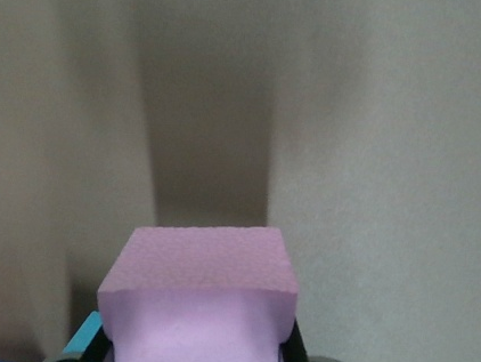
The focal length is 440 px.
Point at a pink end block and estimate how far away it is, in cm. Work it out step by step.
Position in the image: (197, 303)
Edge pixels: (109, 338), (286, 338)
Span in pixels = 286 − 109 = 177 px
True span ≈ 5.4 cm
Depth = focal length × true span ÷ span in pixels = 440 × 5.4 ÷ 177 = 13.4 cm
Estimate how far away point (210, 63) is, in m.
0.22
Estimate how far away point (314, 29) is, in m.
0.20
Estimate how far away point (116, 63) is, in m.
0.22
